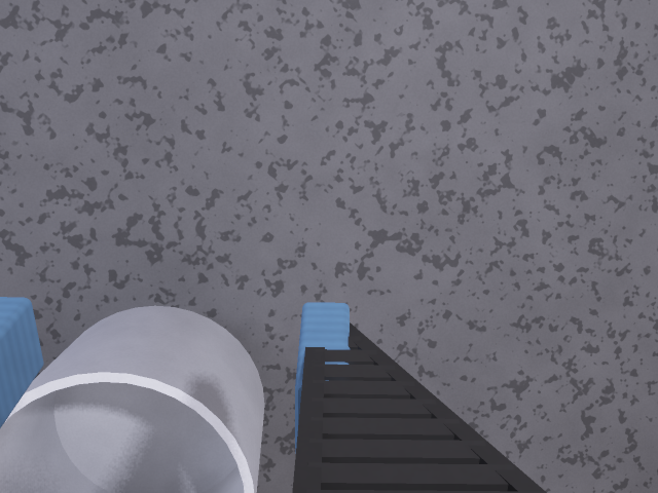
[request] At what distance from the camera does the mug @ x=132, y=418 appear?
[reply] The depth is 273 mm.
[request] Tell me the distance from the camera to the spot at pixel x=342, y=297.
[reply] It's about 273 mm away.
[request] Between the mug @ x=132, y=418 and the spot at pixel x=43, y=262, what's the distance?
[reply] I'd say 72 mm.
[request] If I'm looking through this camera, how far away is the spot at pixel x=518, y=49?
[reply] That's 261 mm.
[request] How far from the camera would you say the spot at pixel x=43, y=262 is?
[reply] Looks like 264 mm.
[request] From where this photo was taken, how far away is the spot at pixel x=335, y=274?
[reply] Estimated at 272 mm.
